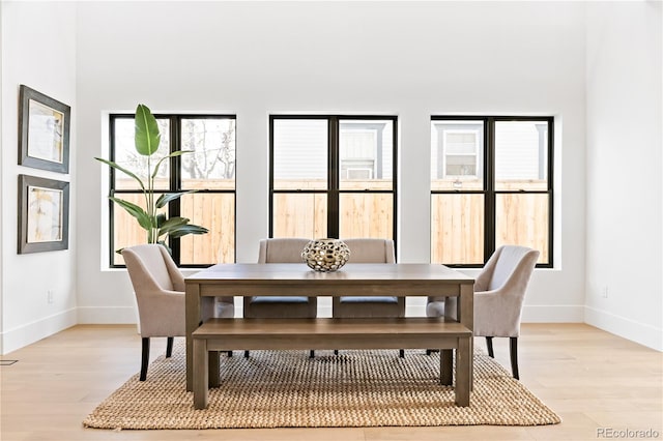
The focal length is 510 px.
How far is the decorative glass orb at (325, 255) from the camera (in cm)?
330.1
